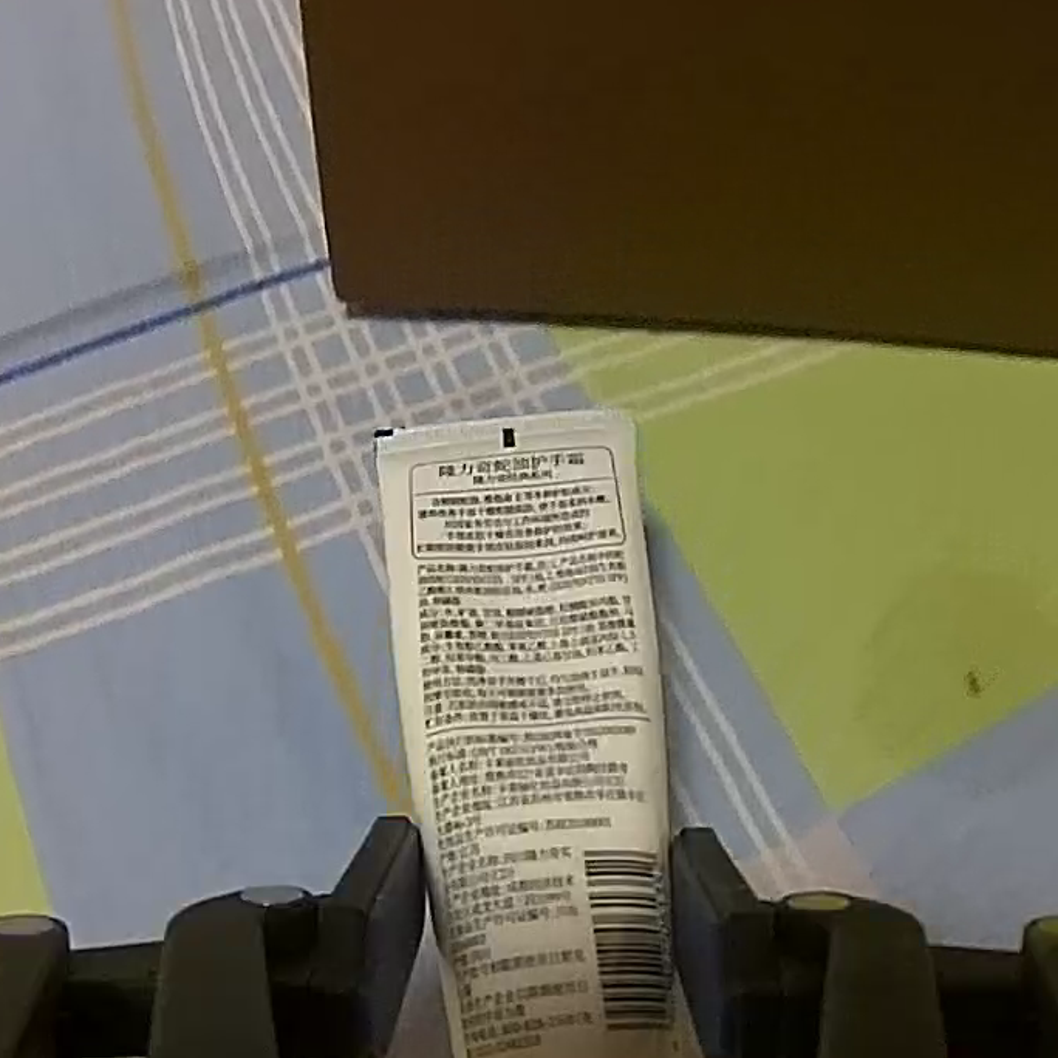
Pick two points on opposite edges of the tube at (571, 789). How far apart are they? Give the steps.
Real size ≈ 3.4 cm
Endpoints: (416, 804), (669, 780)
Apparent size = sqrt((669 - 416)^2 + (804 - 780)^2) = 254 px
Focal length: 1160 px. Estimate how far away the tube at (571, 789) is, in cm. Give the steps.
Distance = focal length * real size / apparent size = 1160 * 3.4 / 254 = 15.5 cm
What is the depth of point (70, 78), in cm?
30.4
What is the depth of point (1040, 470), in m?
0.26
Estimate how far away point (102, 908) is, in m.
0.20
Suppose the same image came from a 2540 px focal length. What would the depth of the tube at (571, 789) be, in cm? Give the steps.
Distance = focal length * real size / apparent size = 2540 * 3.4 / 254 = 34.0 cm
